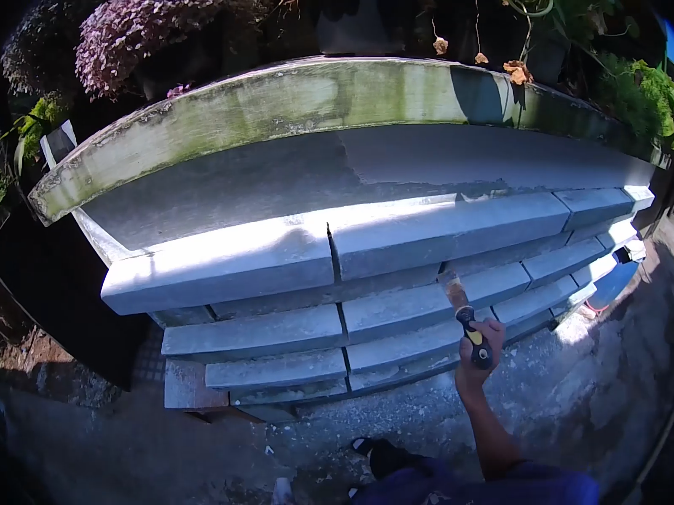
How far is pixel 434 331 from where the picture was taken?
880 mm

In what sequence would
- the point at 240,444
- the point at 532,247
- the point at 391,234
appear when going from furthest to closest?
the point at 240,444 → the point at 532,247 → the point at 391,234

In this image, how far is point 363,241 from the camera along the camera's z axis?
428 millimetres

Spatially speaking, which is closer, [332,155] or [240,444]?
[332,155]

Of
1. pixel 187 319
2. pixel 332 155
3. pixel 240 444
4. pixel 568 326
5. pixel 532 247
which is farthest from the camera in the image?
pixel 568 326

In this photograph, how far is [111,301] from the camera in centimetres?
39.3

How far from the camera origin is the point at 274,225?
1.626 feet

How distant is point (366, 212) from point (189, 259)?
1.138 ft

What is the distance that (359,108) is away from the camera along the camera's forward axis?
0.25 metres

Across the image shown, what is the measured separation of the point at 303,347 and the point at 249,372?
347 millimetres

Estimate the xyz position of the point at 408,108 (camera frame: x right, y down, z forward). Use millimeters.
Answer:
(80, -164, 254)

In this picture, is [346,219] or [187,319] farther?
[187,319]

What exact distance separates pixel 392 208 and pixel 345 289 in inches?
9.97

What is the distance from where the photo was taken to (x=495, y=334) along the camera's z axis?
32.5cm

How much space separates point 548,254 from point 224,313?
42.92 inches

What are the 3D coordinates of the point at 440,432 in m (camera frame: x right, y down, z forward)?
(0.616, 1.094, 1.193)

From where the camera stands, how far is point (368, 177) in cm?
42.4

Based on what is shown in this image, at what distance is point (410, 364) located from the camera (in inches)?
42.09

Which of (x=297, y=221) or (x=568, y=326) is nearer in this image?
(x=297, y=221)

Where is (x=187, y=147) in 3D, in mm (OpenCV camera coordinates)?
(-171, -120, 242)

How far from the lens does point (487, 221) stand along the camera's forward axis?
43.8cm

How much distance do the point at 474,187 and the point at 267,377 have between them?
826 millimetres

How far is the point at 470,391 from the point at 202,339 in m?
0.64
